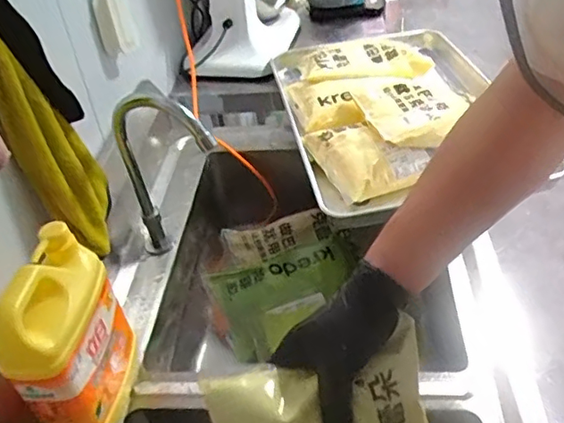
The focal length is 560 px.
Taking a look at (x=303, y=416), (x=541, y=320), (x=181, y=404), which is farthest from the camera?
(x=541, y=320)

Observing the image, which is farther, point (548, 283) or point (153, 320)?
point (548, 283)

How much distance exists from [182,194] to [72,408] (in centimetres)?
45.4

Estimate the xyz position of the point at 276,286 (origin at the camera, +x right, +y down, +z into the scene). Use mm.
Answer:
(-10, 128, 955)

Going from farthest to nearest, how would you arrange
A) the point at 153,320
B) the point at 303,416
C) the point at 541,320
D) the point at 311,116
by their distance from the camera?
the point at 541,320, the point at 311,116, the point at 153,320, the point at 303,416

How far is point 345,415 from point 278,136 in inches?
25.57

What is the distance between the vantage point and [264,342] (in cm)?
88.3

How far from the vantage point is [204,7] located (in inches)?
54.74

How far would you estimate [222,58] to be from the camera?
126.3cm

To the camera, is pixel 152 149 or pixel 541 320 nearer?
pixel 152 149

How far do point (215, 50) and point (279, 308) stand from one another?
637 mm

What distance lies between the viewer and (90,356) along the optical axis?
575 mm

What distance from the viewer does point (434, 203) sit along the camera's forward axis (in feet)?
1.535

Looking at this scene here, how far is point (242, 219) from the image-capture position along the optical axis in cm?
112.0

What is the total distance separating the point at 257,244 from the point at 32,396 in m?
0.526

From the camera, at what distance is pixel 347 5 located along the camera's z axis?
4.891ft

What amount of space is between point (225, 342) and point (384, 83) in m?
0.549

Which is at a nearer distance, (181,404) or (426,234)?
(426,234)

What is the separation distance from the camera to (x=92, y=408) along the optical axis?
0.587 m

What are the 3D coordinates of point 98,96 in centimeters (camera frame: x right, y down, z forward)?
(-32.4, -20.3, 100.4)

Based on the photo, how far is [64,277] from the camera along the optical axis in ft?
1.829

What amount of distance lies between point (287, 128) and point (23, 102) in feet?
1.766

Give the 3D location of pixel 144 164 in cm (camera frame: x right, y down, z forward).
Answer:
(-26.3, -9.0, 108.1)
